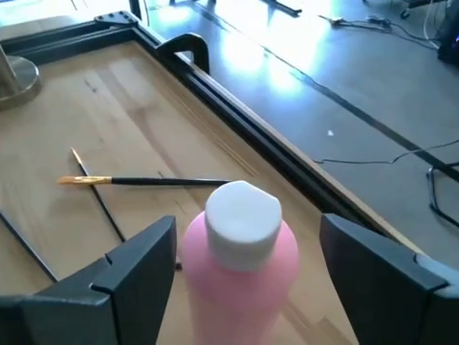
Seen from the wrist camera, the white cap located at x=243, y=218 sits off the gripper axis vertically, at 0.4cm up.
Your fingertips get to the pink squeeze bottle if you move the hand 0.6cm left, 0.1cm down and 1.0cm back.
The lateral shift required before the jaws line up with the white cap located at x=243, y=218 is 0.4cm left.
